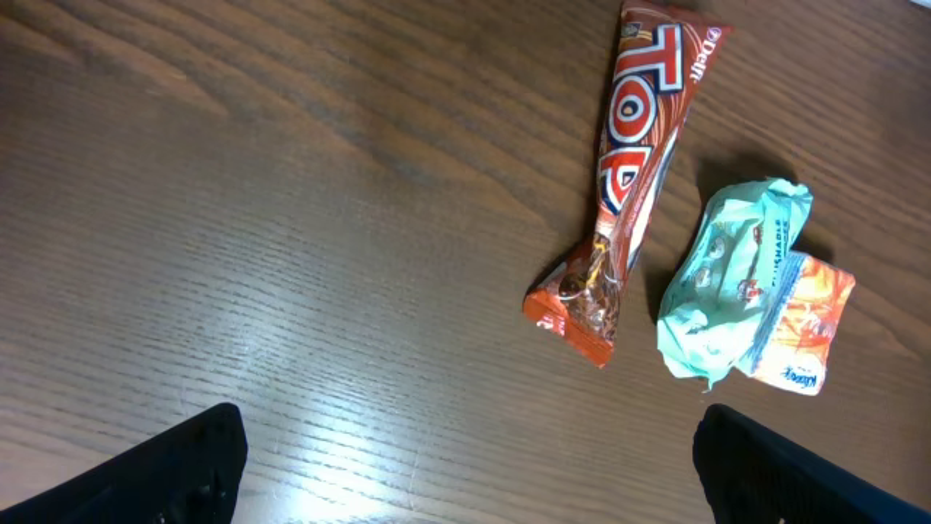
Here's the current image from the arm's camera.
From the fingertips, how far forward (along the gripper axis) is the orange packet seen at (671, 42)? [m] Roughly is fine. Number only.
Answer:
0.17
Estimate the vertical offset, in the gripper's frame, from the end-effector axis to the orange packet seen at (671, 42). [m] Roughly is fine. Number only. Use signs: + is up.
Answer:
0.07
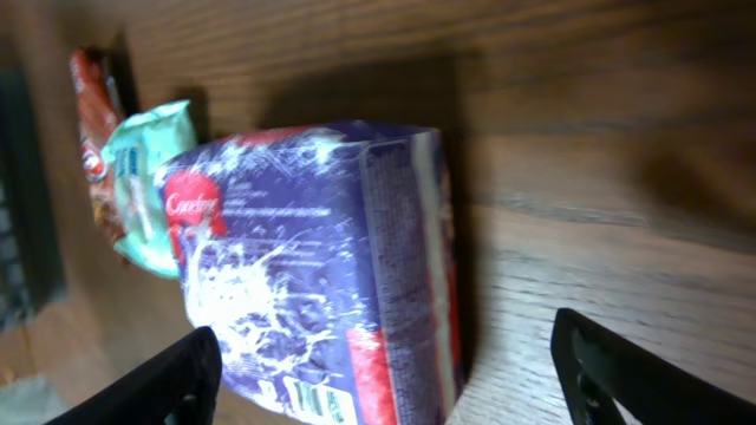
From the fingertips, how far forward (along the gripper axis) is the purple package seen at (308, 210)? [m] Roughly is fine. Number only.
Answer:
0.04
Estimate the vertical offset, in the gripper's frame, from the end-effector axis to the purple package. [m] Roughly is fine. Number only. Positive means up.
Answer:
0.02
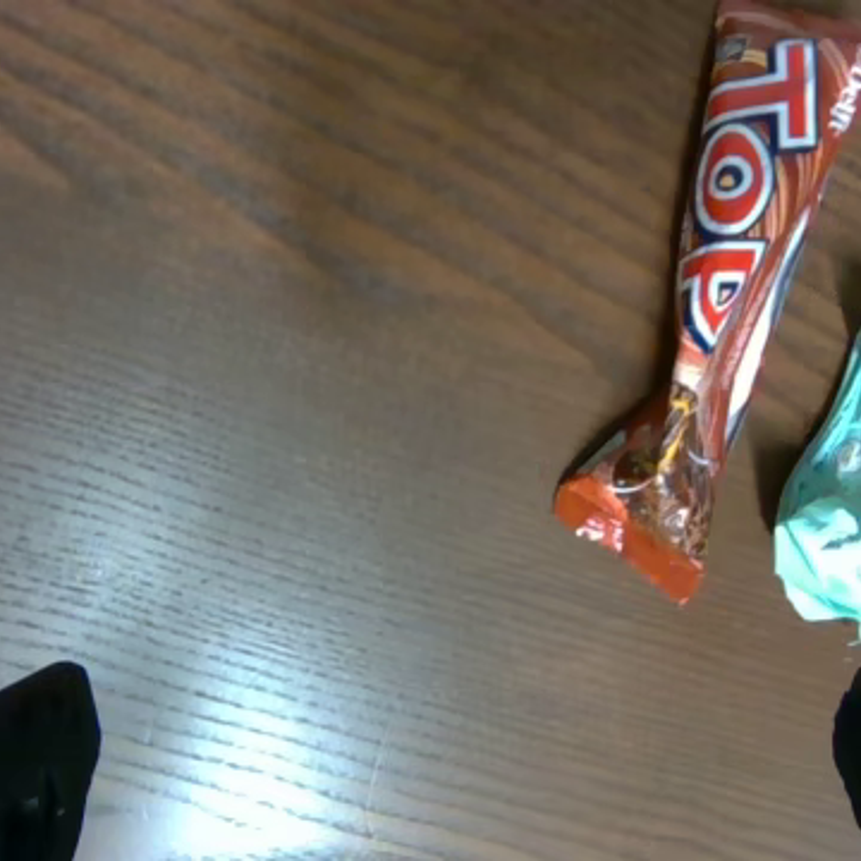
From the fingertips, how far forward (along the gripper axis) is the orange packet seen at (797, 63)? [m] Roughly is fine. Number only.
Answer:
0.17
Estimate the vertical offset, in the gripper's frame, from the end-effector axis to the orange packet seen at (797, 63). [m] Roughly is fine. Number only. Count up as positive.
Answer:
0.07
